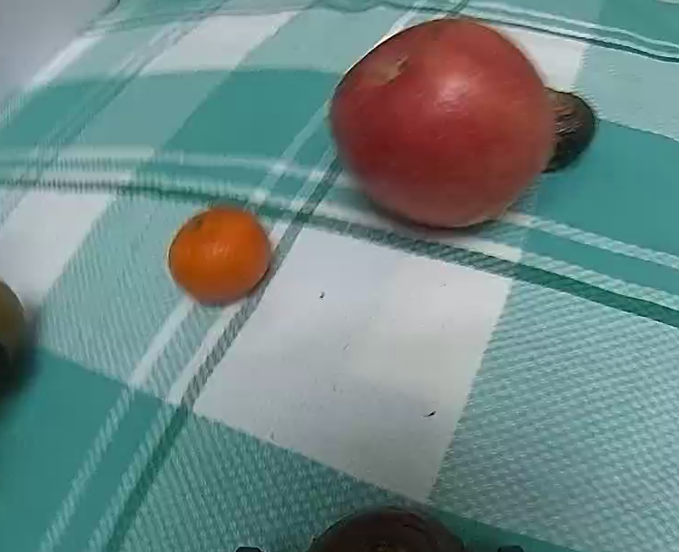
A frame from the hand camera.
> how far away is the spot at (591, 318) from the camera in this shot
154 millimeters
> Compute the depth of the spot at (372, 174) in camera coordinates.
163 millimeters
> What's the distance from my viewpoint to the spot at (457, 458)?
134 millimeters
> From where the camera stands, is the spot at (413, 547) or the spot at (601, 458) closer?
the spot at (413, 547)
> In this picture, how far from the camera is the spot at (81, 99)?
321 millimeters
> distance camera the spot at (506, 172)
152 millimeters
